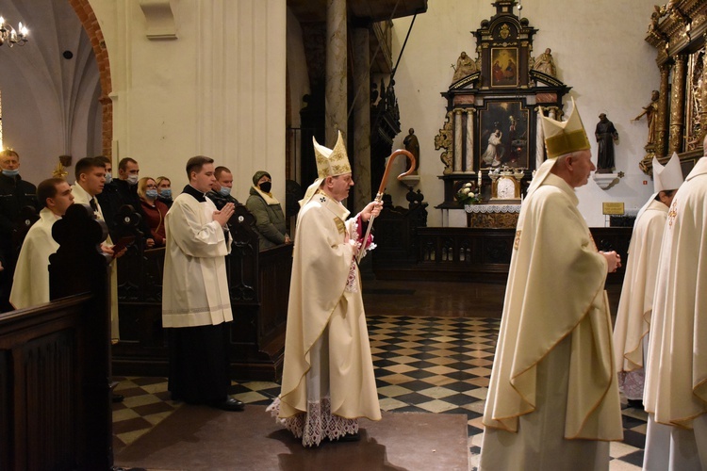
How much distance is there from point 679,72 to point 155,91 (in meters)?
12.7

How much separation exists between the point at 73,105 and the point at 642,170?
46.5ft

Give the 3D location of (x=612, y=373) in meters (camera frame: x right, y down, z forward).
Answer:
(1.09, 0.58, 2.83)

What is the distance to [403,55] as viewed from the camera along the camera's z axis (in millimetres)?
18438

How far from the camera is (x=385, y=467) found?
363 centimetres

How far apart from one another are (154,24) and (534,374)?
5847mm

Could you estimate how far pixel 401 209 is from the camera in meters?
14.1

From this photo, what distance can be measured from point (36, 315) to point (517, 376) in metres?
2.00

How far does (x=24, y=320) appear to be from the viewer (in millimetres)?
2660

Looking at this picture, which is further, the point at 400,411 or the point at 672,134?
the point at 672,134

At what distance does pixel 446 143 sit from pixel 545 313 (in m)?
15.8

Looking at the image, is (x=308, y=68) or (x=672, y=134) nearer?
(x=308, y=68)

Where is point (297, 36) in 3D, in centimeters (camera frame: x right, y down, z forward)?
(-106, -377, 1276)

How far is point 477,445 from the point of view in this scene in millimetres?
4039

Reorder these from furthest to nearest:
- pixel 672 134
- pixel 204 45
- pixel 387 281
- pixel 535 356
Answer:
pixel 672 134
pixel 387 281
pixel 204 45
pixel 535 356

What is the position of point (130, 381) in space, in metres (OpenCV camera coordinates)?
(-1.79, 1.18, 5.42)

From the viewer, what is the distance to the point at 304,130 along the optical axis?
12.4 metres

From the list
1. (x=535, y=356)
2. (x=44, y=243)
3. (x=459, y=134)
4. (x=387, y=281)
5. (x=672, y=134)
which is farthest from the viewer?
(x=459, y=134)

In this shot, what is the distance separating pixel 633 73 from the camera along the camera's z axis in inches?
695

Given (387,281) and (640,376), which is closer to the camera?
(640,376)

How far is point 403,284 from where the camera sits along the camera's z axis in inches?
477

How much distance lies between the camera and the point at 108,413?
3158 mm

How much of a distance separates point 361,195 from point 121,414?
8.37 m
